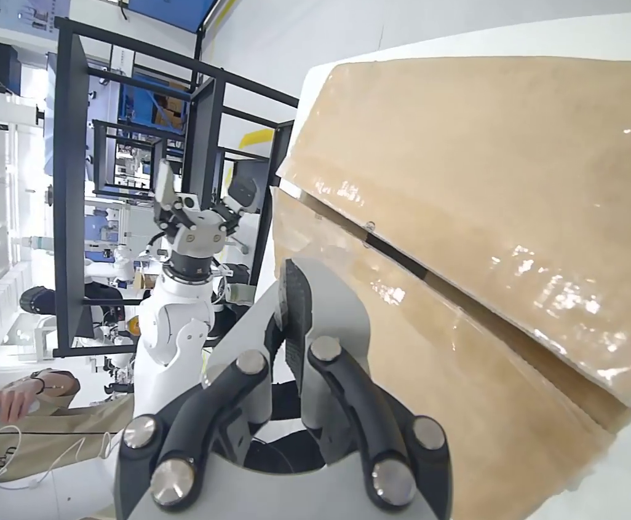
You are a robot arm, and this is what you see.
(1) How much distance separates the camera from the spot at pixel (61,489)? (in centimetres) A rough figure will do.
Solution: Roughly 38 cm
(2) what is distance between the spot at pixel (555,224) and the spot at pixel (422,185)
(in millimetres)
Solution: Roughly 77 mm
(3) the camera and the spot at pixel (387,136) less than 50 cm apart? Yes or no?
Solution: Yes
